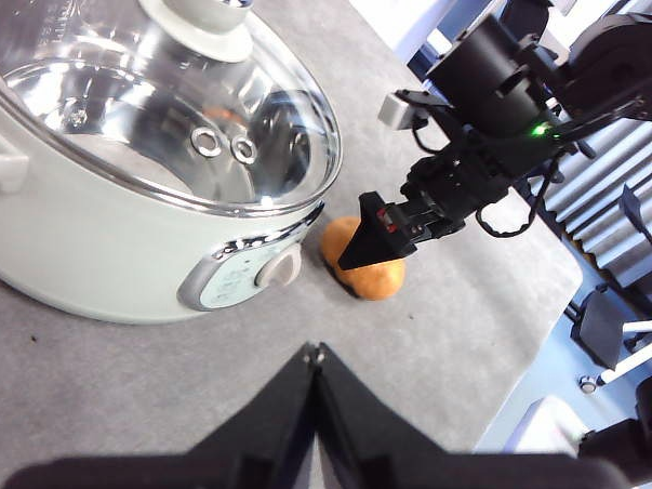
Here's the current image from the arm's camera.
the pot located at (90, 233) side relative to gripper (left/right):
Left.
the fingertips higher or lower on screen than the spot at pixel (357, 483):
Higher.
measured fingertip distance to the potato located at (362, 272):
34.0 centimeters.
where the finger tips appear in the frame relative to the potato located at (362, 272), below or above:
Below.
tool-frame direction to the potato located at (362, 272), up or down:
Down.
